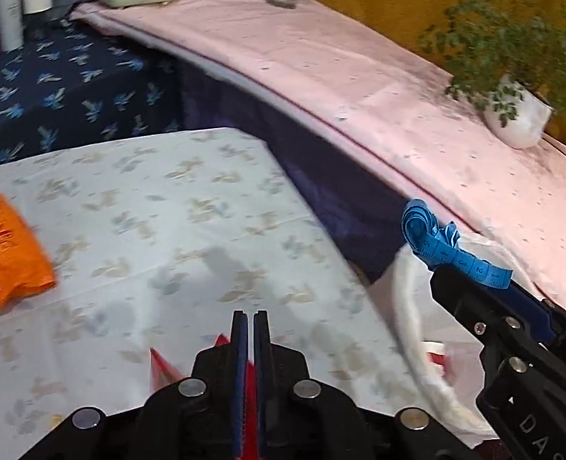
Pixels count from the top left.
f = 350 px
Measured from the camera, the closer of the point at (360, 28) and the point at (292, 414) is the point at (292, 414).
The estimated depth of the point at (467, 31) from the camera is 534 millimeters.
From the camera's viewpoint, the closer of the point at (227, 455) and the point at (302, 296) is the point at (227, 455).
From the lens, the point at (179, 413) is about 62 millimeters away.
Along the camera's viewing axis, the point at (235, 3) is 806 millimeters out.
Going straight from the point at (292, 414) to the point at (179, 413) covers 25 millimeters.
